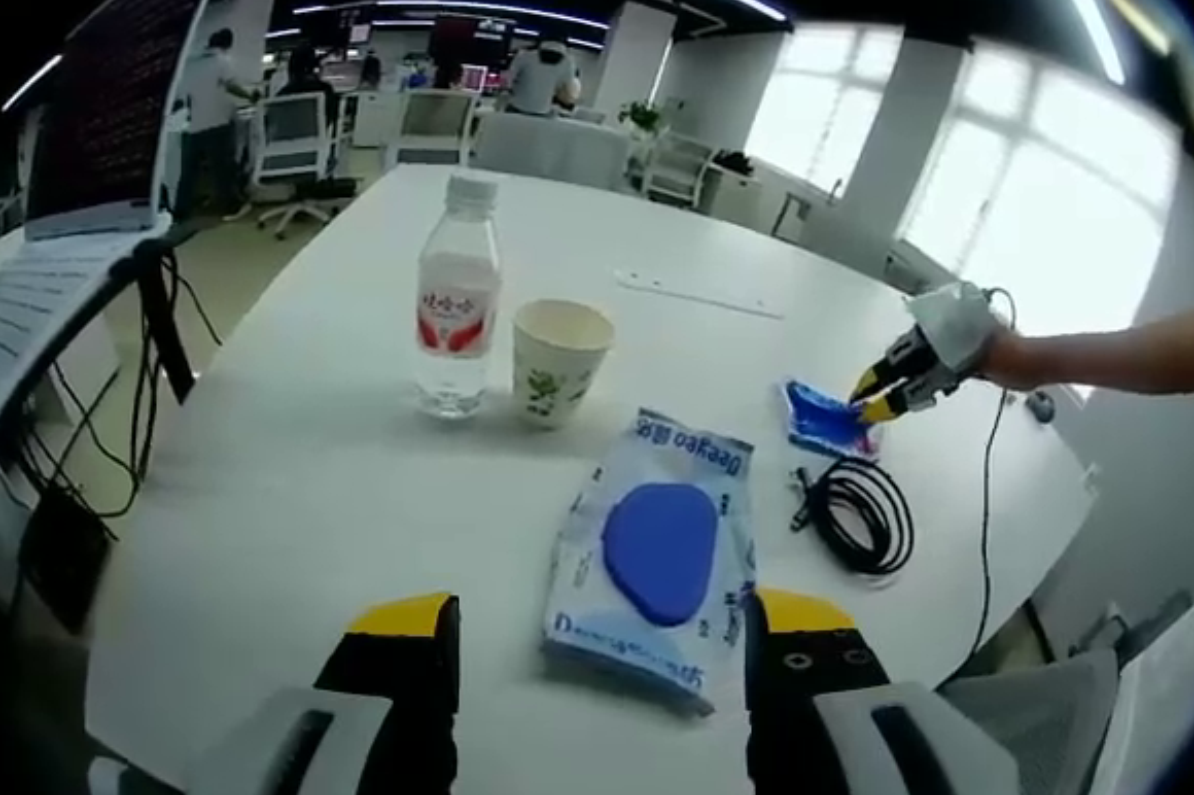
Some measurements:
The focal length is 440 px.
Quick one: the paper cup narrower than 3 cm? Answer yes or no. no
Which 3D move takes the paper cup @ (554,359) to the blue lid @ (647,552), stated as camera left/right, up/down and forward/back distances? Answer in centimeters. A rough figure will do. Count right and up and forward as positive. 6, -12, -3
